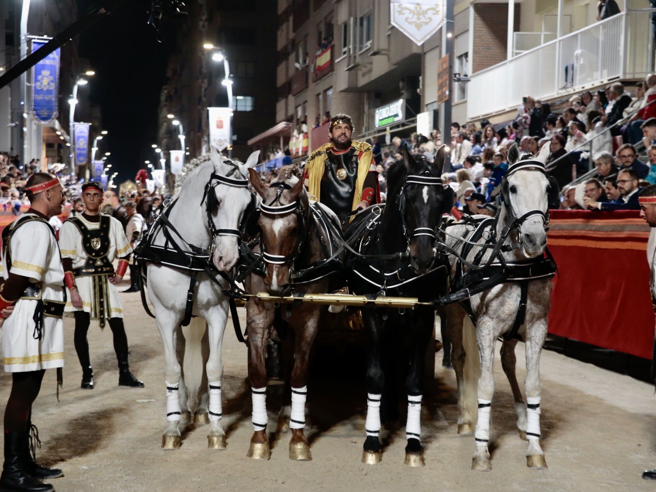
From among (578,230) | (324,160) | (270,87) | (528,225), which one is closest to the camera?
(528,225)

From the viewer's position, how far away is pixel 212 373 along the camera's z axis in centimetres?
611

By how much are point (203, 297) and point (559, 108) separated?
13236 millimetres

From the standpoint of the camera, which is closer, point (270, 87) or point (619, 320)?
point (619, 320)

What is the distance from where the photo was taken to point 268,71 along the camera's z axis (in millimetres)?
68385

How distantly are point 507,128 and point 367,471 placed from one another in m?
12.8

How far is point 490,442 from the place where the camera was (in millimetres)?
6252

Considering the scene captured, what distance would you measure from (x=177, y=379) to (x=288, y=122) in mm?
43515

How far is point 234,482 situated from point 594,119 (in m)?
10.7

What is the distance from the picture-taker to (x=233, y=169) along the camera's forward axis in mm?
5787

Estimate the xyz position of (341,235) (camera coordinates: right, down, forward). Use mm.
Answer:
(122, -92, 6288)

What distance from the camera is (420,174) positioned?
5.32 metres

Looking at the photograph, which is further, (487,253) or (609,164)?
(609,164)

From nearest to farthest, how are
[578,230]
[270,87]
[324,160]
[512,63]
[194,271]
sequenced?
[194,271] < [324,160] < [578,230] < [512,63] < [270,87]

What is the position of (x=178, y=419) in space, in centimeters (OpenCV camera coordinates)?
(-131, 153, 616)

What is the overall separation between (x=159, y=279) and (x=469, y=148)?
13237mm

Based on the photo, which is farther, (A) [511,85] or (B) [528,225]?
(A) [511,85]

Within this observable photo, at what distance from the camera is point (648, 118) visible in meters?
11.8

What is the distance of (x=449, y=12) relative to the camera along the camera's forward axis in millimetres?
14014

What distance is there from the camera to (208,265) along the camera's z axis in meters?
6.04

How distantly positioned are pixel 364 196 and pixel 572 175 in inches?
272

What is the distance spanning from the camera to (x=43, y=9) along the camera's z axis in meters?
52.0

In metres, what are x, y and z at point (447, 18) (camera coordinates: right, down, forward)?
(2.42, -4.63, 14.09)
